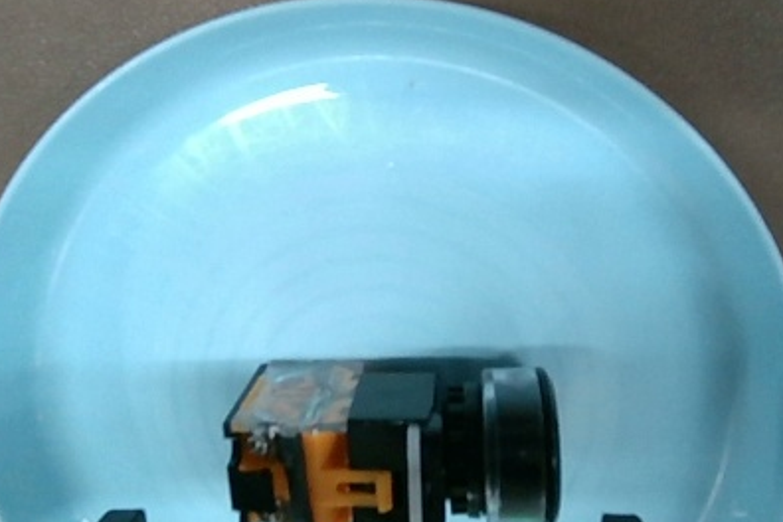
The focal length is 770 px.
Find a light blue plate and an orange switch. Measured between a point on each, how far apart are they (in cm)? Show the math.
Light blue plate: at (376, 161), depth ≈ 16.5 cm
Orange switch: at (386, 465), depth ≈ 15.0 cm
Gap in the image plane ≈ 6.2 cm
Depth gap = 16.5 − 15.0 = 1.5 cm
Distance = √(gap in the image plane² + depth gap²) = √(6.2² + 1.5²) = 6.4 cm
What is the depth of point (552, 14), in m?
0.158
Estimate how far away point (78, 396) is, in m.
0.183
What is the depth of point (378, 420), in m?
0.149
